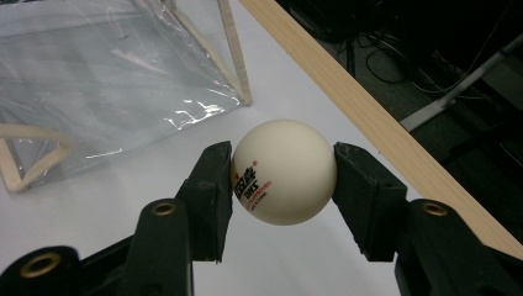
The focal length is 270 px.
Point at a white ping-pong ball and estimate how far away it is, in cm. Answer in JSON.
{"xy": [284, 162], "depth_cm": 8.2}
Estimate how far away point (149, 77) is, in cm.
32.6
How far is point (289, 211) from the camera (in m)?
0.084
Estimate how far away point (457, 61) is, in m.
1.531
